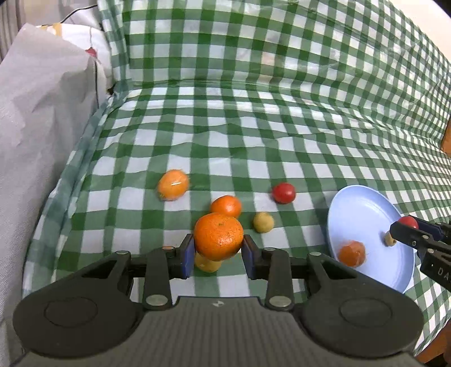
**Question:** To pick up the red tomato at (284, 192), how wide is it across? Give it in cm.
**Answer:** 3.6 cm

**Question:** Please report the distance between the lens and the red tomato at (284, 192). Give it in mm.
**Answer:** It's roughly 289 mm from the lens.

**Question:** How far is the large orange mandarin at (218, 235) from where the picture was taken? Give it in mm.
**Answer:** Its depth is about 136 mm.

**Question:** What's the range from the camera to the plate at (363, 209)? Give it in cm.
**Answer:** I'd say 30.0 cm.

